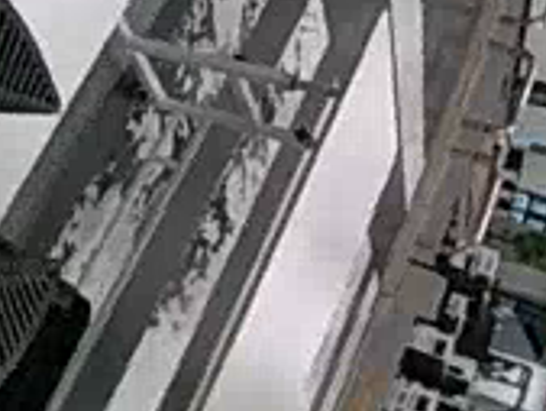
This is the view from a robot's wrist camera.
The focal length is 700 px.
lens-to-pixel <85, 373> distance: 7.3ft
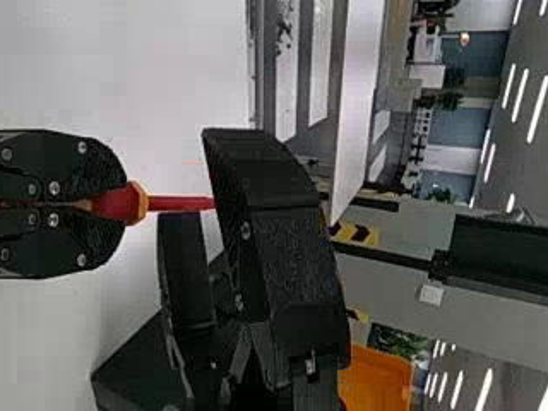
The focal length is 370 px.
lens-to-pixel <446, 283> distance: 5.4ft
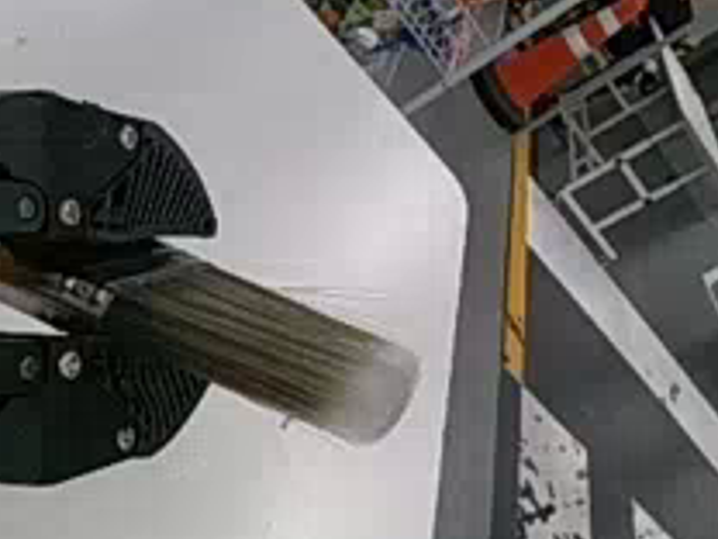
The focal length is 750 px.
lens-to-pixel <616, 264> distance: 12.9ft
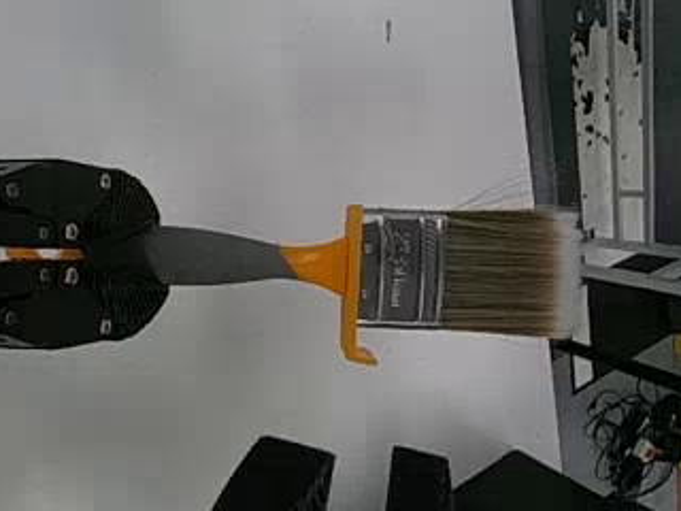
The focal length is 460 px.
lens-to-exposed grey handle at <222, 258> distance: 0.6ft
